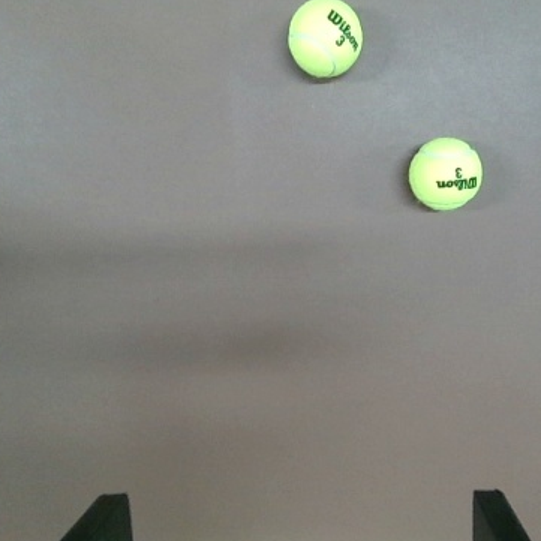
1. Give the sideways, vertical and forward/back distances from the fingertips to the tennis ball near x=325, y=36.
right by 0.2 cm; up by 23.9 cm; forward by 37.0 cm
